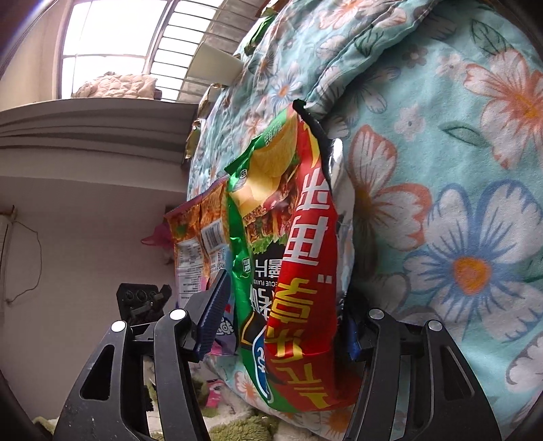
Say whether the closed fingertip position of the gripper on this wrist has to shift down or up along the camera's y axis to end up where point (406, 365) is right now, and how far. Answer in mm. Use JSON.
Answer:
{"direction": "down", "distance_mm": 24}

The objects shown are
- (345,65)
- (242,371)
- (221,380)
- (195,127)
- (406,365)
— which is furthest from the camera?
(195,127)

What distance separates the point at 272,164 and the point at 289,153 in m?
0.015

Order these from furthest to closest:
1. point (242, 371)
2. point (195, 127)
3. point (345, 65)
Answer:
point (195, 127)
point (242, 371)
point (345, 65)

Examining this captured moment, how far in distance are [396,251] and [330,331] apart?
1.67 inches

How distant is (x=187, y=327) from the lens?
0.239 ft

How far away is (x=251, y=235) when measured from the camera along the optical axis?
127 millimetres

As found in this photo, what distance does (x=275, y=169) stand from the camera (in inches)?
4.40

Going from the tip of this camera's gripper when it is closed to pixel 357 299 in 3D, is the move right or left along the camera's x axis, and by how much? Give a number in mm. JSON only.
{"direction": "right", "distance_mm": 35}

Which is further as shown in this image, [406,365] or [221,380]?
[221,380]

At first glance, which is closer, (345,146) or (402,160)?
(402,160)

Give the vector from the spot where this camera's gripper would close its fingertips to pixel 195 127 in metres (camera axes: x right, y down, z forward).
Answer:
(-0.198, -0.268, 0.307)

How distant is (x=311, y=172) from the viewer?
8.1 centimetres

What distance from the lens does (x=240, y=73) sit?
0.862 ft

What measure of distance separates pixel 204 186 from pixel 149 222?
1.396 meters

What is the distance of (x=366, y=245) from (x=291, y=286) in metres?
0.041

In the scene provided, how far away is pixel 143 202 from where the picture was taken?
1.241m

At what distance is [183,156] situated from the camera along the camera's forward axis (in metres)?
1.370

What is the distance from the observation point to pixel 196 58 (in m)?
0.220

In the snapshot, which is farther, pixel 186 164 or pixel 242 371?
pixel 186 164

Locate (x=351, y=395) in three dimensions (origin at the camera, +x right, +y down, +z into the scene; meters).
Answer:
(0.038, 0.088, 0.074)

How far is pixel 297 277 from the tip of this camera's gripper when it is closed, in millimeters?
58

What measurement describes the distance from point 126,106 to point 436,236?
154.0 centimetres

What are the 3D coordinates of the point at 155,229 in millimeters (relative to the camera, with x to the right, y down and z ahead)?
(-902, 47, 1359)

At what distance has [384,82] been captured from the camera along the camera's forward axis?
7.6cm

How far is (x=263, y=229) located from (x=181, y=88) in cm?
250.5

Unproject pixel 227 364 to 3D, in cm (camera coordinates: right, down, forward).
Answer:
(-6.3, 17.8, 21.5)
